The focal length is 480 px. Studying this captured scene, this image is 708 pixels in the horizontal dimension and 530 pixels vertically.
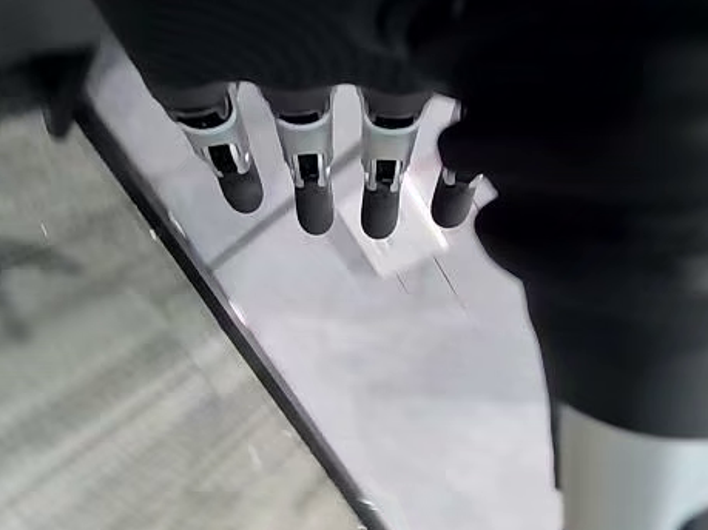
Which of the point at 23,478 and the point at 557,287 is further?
the point at 23,478

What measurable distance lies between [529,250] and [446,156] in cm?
1.8

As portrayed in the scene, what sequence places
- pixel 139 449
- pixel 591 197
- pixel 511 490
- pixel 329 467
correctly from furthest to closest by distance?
pixel 329 467, pixel 139 449, pixel 511 490, pixel 591 197

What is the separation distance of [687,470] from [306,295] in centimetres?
49.0

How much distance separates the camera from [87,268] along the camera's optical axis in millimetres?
599

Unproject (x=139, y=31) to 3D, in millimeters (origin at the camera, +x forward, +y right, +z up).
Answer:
(74, -31, 34)

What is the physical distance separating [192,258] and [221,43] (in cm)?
61.0

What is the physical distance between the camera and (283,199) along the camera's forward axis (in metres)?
0.493

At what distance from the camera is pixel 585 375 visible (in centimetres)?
6.5

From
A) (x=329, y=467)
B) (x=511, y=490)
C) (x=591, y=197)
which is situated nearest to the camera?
(x=591, y=197)

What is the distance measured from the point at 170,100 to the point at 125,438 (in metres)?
0.571

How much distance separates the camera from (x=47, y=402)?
53.1 centimetres

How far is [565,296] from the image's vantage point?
61mm

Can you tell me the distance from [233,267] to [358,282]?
7.75 inches

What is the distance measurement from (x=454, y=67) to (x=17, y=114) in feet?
2.289

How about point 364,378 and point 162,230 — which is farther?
point 162,230

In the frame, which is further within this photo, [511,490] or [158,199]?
[158,199]

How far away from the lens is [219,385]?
2.170 feet

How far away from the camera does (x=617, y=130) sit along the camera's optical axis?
0.049 metres

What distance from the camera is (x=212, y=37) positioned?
71 mm

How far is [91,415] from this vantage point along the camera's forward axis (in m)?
0.554

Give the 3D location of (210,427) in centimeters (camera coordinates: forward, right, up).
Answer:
(63.6, -19.0, -21.7)

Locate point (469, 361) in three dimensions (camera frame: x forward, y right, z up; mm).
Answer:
(434, 104, -88)
